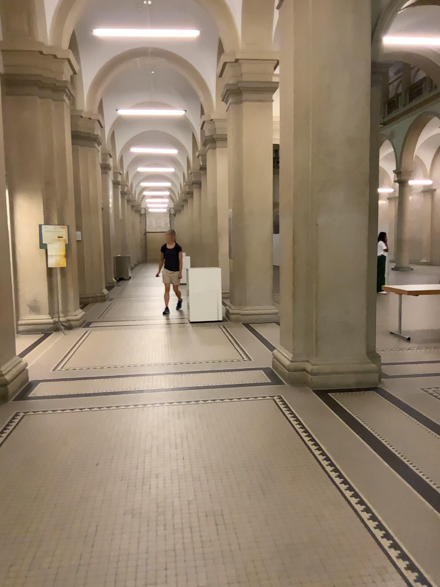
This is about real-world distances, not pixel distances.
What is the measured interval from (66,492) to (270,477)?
1229 millimetres

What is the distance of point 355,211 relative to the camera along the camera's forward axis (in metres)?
4.82

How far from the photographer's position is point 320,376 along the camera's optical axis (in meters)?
4.82

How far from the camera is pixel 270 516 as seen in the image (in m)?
2.60

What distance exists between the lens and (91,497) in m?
2.81

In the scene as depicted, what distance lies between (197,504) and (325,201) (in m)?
3.15

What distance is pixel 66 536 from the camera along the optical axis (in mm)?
2453

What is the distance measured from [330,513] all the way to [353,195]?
3.15 m

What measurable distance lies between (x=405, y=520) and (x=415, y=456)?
824mm

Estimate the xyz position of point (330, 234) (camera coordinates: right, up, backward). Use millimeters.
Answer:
(1073, 569, -4797)

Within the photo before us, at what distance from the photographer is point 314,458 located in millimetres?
3268

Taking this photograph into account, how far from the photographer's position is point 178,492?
2852mm

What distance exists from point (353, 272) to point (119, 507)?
3179mm

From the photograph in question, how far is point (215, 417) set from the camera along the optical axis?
4074 millimetres

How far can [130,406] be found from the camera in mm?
4379

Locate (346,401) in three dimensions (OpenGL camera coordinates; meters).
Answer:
(1.13, -0.99, -4.42)

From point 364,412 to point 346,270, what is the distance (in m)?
1.44

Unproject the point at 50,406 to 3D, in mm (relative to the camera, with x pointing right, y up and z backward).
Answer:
(-1536, -1028, -4395)
